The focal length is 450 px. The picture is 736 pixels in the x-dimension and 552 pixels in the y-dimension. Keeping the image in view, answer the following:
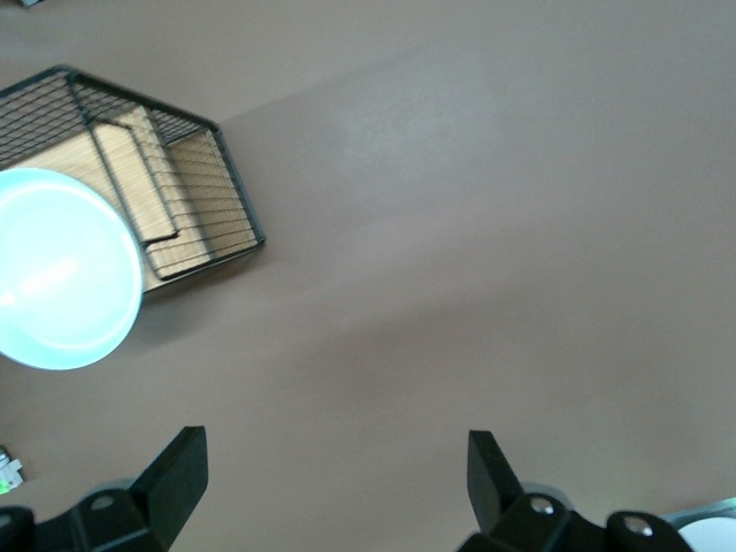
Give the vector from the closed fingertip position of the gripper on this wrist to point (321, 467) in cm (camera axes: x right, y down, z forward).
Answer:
(-5.8, 20.5, 45.5)

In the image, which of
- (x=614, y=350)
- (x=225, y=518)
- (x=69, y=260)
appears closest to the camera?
(x=69, y=260)

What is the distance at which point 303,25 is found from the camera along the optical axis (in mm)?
512

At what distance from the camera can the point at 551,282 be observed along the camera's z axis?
0.546 m

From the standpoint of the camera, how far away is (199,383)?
1.999ft

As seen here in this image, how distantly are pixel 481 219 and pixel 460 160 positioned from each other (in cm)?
7.4

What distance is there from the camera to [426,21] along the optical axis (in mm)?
501

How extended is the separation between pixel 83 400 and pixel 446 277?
0.540m

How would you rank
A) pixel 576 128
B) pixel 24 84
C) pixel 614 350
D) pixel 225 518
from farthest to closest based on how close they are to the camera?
pixel 225 518
pixel 614 350
pixel 576 128
pixel 24 84

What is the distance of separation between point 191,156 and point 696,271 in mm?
604

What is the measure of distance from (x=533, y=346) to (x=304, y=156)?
371mm

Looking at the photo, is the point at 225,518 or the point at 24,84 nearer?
the point at 24,84

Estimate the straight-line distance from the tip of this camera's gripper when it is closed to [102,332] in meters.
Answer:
0.356

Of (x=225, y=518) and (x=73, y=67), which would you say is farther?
(x=225, y=518)

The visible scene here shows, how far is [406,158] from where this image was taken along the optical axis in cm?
53.2

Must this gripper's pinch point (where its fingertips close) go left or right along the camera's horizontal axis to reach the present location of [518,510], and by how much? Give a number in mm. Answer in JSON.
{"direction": "right", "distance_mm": 45}

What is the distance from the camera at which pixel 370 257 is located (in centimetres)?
55.8

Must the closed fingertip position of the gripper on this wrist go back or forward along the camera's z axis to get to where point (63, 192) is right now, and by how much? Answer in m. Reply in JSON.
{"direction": "forward", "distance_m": 0.235}

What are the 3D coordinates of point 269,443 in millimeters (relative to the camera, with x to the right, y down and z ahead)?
(-141, 231, 618)

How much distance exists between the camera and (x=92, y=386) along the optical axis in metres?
0.624

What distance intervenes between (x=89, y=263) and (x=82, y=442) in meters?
0.375

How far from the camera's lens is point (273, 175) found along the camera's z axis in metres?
0.548

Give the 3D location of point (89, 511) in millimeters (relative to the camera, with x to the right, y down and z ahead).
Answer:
(-65, 54, 101)

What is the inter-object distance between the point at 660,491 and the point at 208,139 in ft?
2.409

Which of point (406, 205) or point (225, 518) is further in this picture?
point (225, 518)

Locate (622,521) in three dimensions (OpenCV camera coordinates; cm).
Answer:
(5.6, 5.4, 9.7)

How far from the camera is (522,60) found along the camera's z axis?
0.501 metres
